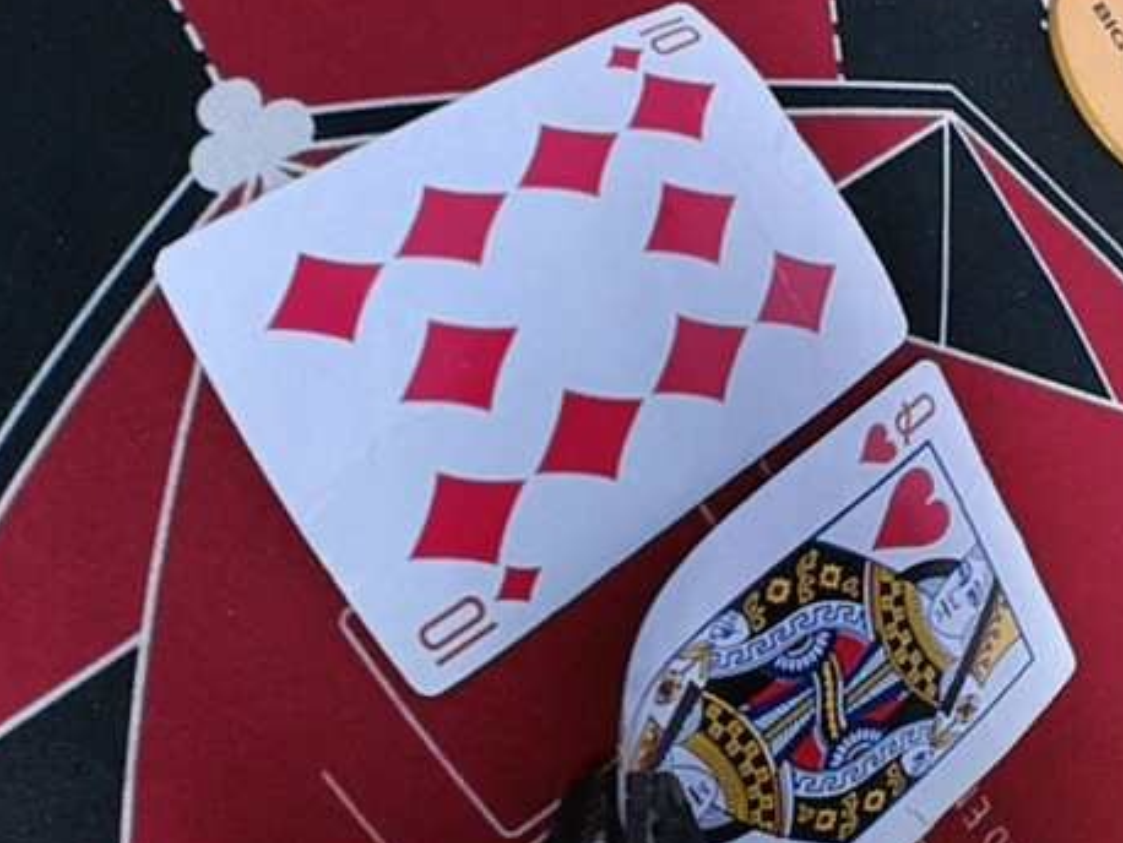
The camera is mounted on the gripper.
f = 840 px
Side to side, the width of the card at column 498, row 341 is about two inches.
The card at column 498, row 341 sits four inches from the camera.
